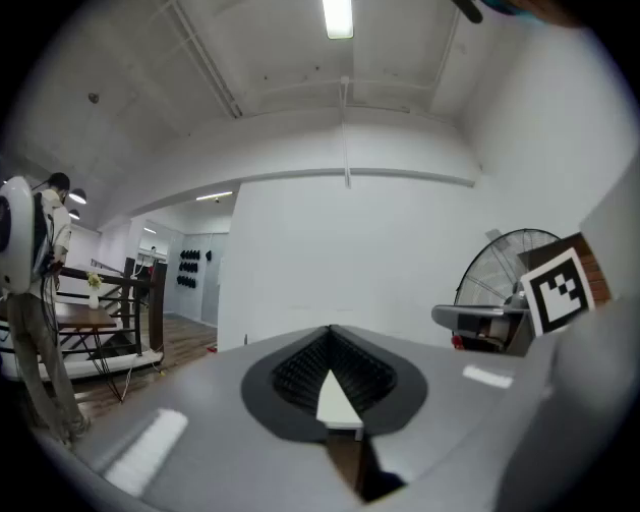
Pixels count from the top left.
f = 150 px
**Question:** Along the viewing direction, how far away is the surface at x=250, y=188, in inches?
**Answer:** About 51.9 inches.

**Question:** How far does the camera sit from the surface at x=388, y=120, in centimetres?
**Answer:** About 124.6 centimetres.

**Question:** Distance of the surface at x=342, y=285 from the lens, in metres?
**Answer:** About 1.012 metres.

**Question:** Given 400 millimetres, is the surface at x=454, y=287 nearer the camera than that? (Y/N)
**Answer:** N.

